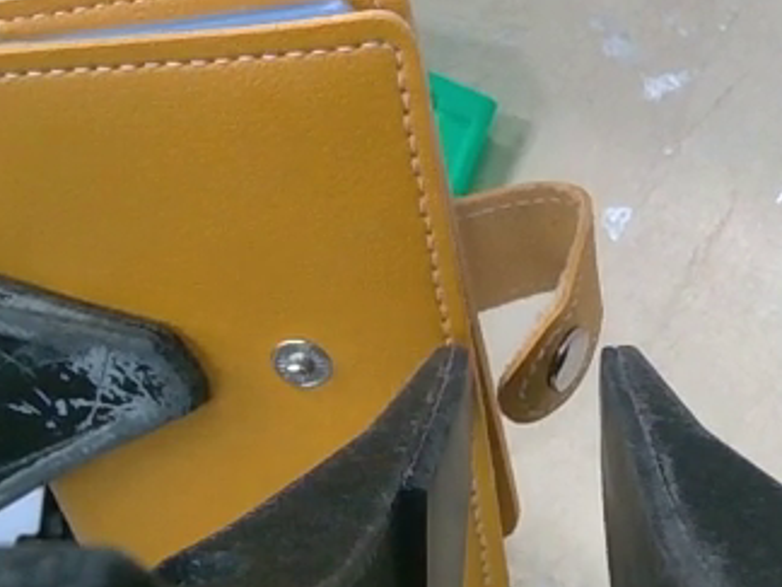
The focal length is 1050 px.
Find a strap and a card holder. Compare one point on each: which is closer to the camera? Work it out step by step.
Strap: at (522, 223), depth ≈ 16.1 cm
Card holder: at (174, 155), depth ≈ 13.6 cm
Comparison: 13.6 < 16.1
Closer to the camera: card holder
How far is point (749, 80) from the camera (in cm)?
48.9
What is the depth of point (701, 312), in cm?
47.9
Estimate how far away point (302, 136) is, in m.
0.134
